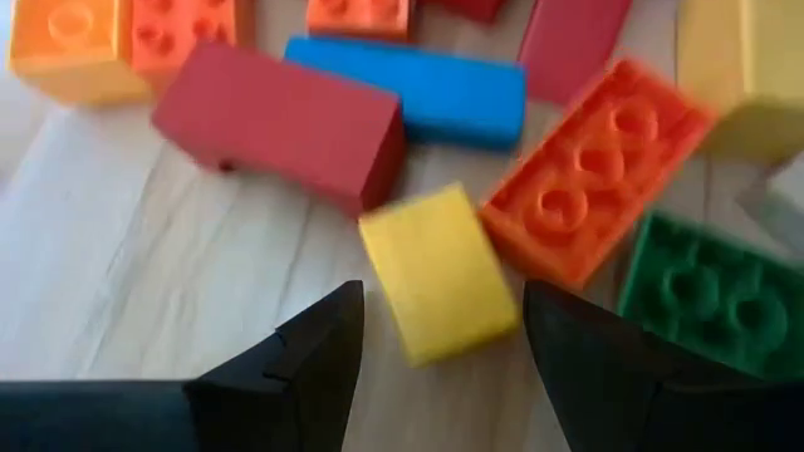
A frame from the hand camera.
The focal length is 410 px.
To reach the orange brick seen at x=173, y=23, the orange block seen at x=565, y=206 would have to move horizontally in the image, toward the left.
Given the location of the orange block seen at x=565, y=206, the move that brings the yellow brick seen at x=431, y=252 there in camera terms is 4 cm to the right, 1 cm up and 0 cm forward.
The vertical direction in the picture that takes the yellow brick seen at x=431, y=252 to the orange brick seen at x=173, y=23 is up.
